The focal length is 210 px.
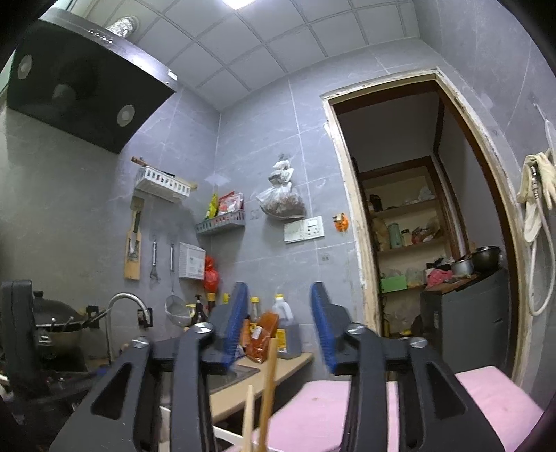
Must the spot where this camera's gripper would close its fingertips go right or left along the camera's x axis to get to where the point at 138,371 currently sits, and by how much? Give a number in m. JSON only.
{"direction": "left", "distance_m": 0.055}

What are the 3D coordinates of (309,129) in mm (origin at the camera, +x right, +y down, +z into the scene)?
(168, -520, 983)

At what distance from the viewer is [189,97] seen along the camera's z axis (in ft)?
3.791

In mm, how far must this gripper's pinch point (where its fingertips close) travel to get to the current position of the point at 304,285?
726

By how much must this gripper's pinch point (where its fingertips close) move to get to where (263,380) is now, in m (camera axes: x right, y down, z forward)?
(-0.036, 0.382, 0.369)

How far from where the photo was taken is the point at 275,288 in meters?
0.885

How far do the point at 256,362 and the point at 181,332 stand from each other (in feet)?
1.283

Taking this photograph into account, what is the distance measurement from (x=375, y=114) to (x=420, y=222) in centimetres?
109.8

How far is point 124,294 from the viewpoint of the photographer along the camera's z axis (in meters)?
0.506

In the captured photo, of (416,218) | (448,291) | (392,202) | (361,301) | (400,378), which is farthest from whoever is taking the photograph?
(392,202)

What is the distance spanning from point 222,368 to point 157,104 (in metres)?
0.744

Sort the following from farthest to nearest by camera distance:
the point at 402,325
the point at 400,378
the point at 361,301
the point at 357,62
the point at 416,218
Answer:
1. the point at 416,218
2. the point at 402,325
3. the point at 357,62
4. the point at 361,301
5. the point at 400,378

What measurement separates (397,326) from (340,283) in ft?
4.504

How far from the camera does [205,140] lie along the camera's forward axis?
49.19 inches

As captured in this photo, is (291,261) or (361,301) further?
(291,261)

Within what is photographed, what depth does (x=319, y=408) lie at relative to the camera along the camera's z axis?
308 mm

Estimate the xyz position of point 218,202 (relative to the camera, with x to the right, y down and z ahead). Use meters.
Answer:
(-0.302, -0.157, 1.093)

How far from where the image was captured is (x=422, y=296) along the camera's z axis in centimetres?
118.8

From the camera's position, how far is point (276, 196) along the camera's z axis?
872 millimetres

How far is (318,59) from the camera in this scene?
103.1 centimetres

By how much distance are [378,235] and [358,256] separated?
1.326m

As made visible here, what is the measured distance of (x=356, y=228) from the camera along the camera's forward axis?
0.782 m

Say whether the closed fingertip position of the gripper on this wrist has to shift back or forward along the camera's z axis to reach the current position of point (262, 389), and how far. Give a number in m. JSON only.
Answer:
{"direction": "forward", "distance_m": 0.310}

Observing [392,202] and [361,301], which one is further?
[392,202]

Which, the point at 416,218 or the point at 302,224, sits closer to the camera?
the point at 302,224

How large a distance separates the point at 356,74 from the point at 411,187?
138.6 centimetres

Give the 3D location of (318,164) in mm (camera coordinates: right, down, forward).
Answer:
(193, -305, 915)
